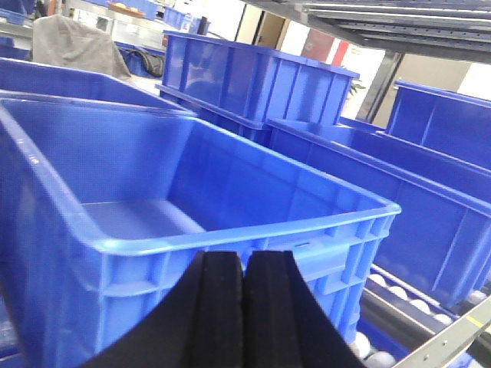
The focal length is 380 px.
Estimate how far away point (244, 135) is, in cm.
84.7
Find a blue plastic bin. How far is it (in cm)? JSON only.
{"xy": [259, 83], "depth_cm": 81.0}
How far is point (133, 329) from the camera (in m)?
0.076
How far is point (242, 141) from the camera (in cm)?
56.0
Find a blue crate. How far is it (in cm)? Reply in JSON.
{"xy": [437, 249], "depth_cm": 57.5}
